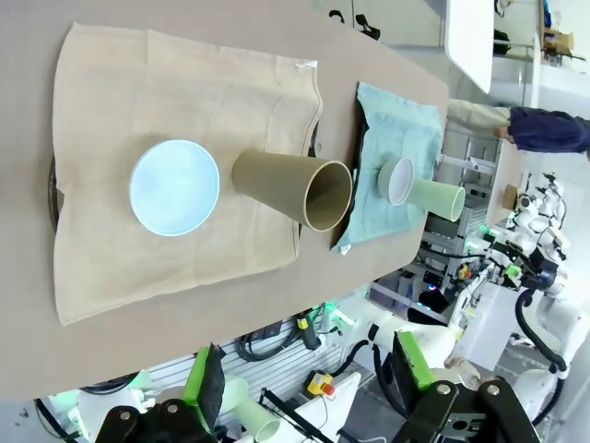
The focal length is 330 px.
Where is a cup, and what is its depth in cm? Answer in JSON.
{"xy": [269, 184], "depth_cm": 39.8}
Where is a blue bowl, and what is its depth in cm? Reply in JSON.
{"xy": [175, 177], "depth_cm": 38.4}
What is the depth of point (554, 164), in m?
3.463
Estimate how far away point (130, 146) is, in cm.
36.3
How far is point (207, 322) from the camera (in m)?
0.544
